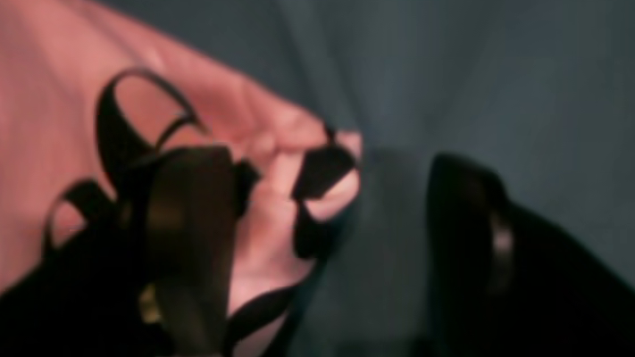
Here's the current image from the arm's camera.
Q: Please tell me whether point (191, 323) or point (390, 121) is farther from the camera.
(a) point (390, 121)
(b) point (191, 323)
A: (a) point (390, 121)
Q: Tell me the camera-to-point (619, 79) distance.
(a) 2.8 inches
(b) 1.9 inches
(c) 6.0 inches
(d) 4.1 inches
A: (d) 4.1 inches
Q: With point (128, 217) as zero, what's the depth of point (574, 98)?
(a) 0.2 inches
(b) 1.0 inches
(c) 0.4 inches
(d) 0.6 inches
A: (b) 1.0 inches
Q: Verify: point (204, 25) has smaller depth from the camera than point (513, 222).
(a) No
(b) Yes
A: (a) No
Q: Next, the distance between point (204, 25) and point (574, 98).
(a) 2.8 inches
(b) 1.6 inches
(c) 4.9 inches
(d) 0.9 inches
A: (c) 4.9 inches
